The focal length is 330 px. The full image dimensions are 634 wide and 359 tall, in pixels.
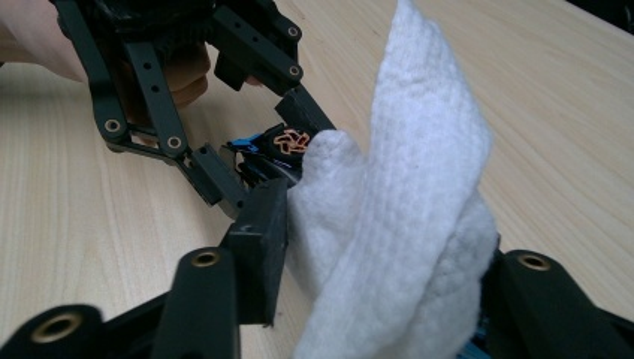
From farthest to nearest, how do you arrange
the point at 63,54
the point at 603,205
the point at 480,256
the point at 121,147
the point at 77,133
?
the point at 77,133 > the point at 603,205 > the point at 63,54 > the point at 121,147 > the point at 480,256

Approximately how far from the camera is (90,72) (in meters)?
0.12

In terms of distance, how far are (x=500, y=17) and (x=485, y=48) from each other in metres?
0.07

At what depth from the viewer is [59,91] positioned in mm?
255

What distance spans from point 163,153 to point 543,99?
0.29 metres

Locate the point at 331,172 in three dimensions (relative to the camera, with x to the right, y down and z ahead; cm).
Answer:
(0.4, -0.2, 8.7)

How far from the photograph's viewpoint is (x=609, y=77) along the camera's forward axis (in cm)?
28.5

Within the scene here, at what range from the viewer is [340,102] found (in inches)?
10.10

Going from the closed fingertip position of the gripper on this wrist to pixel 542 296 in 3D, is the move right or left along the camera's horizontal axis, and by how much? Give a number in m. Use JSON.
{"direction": "right", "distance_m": 0.031}

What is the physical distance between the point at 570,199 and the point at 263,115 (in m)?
0.21

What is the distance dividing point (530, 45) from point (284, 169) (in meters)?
0.31

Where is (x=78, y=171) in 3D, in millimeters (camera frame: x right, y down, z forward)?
(-155, -6, 210)

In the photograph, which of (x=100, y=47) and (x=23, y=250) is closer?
(x=100, y=47)

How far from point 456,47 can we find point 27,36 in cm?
32.0

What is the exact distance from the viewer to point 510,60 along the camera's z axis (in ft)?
0.97

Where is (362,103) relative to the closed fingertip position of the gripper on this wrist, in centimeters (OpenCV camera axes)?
(2.8, -6.8, 14.3)

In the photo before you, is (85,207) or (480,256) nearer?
(480,256)

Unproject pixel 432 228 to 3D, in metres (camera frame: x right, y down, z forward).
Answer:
(0.023, 0.009, 0.063)

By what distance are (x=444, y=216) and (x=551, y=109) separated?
10.15 inches

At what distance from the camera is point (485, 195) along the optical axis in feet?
0.67

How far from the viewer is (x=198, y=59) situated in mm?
177

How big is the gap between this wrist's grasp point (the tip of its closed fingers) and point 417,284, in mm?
53

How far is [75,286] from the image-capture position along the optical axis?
166mm

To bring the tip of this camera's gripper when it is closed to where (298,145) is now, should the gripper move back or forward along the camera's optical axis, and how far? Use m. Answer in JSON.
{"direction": "forward", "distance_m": 0.035}

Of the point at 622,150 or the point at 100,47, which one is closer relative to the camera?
the point at 100,47

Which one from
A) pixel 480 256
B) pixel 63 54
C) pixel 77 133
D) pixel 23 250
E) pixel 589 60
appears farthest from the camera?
pixel 589 60

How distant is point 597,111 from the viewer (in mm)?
255
